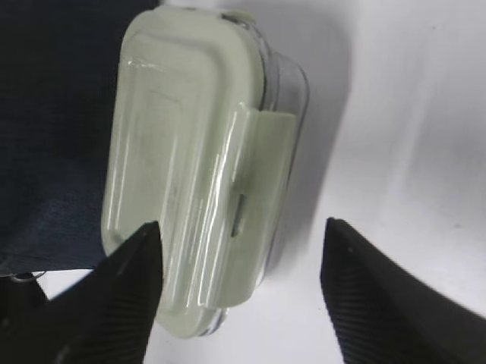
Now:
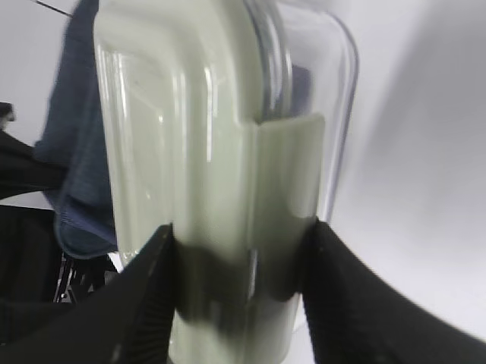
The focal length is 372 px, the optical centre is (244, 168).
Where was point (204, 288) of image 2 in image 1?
moved
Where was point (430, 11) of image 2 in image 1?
out of view
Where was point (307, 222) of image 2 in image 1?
on the gripper
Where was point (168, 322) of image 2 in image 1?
on the gripper
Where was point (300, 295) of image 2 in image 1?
on the gripper
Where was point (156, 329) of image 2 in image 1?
on the gripper
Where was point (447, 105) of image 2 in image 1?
out of view
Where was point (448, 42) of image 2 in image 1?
out of view
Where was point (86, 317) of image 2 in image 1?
on the gripper
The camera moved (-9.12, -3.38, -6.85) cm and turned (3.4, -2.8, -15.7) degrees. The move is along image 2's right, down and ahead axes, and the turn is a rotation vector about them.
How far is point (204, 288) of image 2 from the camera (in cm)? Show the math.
Match in image 1: it moved, so can't triangulate
Depth ≈ 10.5 cm
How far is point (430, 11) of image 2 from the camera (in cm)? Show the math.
Match in image 1: out of view, so can't triangulate
Depth ≈ 28.3 cm
